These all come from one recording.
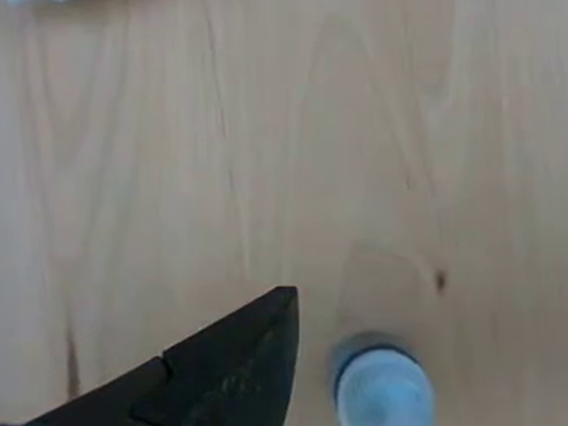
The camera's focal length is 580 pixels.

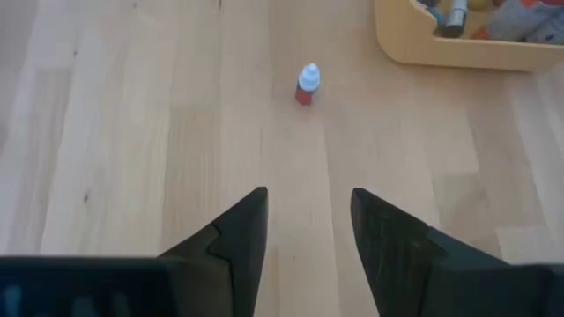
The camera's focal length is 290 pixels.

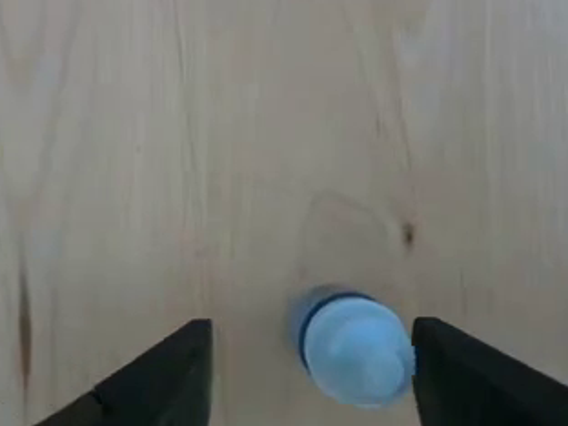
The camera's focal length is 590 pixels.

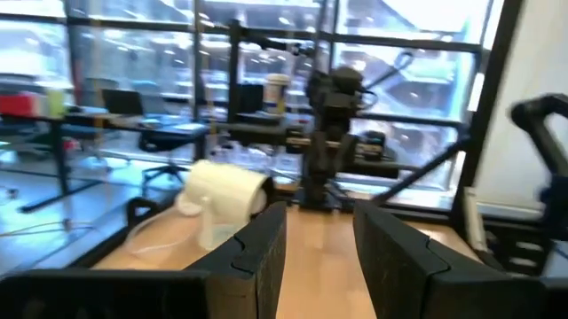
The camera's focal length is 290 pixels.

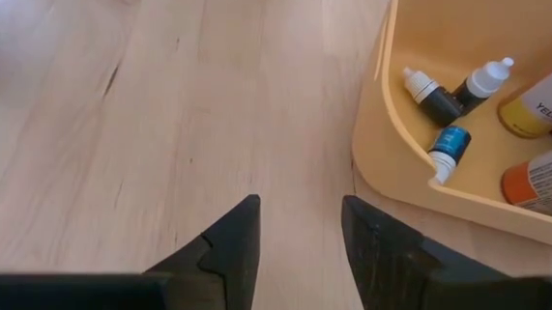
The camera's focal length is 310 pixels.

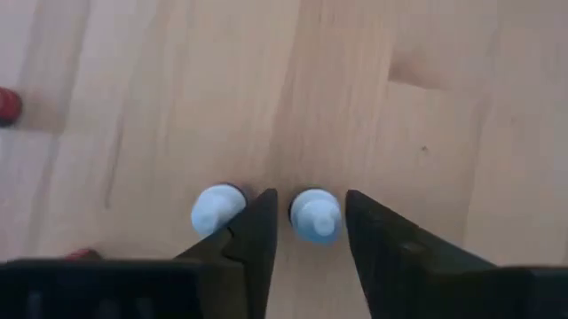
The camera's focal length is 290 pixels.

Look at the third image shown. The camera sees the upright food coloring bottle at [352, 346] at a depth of 10.1 centimeters.
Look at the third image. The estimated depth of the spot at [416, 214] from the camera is 14.0 centimeters.
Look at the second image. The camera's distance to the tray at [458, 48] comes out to 23.6 centimeters.
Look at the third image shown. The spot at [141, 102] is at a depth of 13.6 centimeters.
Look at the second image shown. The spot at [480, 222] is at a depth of 23.7 centimeters.
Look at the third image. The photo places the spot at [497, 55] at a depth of 14.4 centimeters.
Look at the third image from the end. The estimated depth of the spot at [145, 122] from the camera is 215.6 centimeters.
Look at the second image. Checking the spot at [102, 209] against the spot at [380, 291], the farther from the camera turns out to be the spot at [102, 209].
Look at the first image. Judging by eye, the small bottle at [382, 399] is 10.5 centimeters from the camera.
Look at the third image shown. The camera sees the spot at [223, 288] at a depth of 13.5 centimeters.
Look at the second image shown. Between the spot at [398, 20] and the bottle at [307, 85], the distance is 10.0 centimeters.
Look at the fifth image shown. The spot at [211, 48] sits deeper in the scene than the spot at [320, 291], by 5.7 centimeters.
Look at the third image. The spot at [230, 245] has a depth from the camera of 13.6 centimeters.
